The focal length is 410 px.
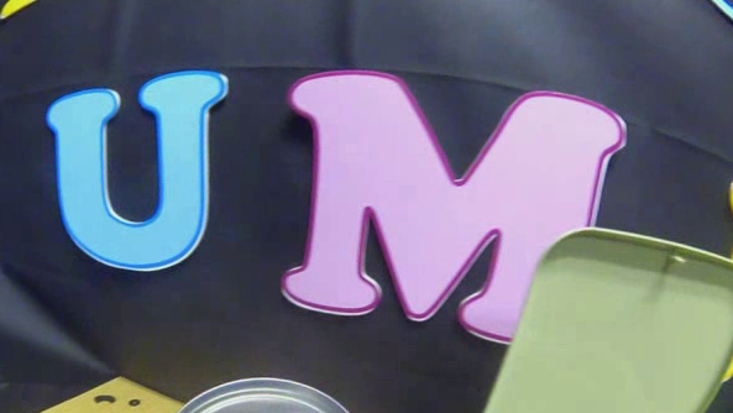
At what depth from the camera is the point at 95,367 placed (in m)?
0.653

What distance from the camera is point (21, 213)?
1.767 feet

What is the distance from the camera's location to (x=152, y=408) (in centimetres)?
59.1

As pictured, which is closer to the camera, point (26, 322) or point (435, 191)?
point (435, 191)

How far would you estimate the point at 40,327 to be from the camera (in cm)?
60.7

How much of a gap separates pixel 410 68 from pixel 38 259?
722mm

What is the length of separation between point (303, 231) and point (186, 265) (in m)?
0.186

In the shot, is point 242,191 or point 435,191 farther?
point 242,191

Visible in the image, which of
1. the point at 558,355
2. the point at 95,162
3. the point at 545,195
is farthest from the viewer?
the point at 95,162

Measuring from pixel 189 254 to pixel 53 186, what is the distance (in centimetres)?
30.3

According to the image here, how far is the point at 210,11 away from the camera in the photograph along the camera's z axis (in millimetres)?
433

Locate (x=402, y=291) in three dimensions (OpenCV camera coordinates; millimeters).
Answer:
(42, 103, 430)

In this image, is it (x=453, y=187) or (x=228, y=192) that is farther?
(x=228, y=192)

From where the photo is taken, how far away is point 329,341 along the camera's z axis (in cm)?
46.6

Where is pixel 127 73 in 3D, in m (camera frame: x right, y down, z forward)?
(-0.312, -0.234, 0.461)

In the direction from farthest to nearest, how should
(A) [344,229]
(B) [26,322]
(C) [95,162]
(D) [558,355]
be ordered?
(B) [26,322] > (C) [95,162] > (A) [344,229] > (D) [558,355]

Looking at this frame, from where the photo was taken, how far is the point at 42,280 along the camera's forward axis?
1.855ft

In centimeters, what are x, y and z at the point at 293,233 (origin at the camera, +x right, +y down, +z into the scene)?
(-8.4, 3.5, 45.2)

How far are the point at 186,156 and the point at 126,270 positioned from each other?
0.236 meters

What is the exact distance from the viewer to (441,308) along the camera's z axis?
423mm

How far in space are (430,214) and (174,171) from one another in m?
0.317

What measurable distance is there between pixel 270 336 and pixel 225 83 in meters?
0.375

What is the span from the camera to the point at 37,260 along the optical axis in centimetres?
55.3
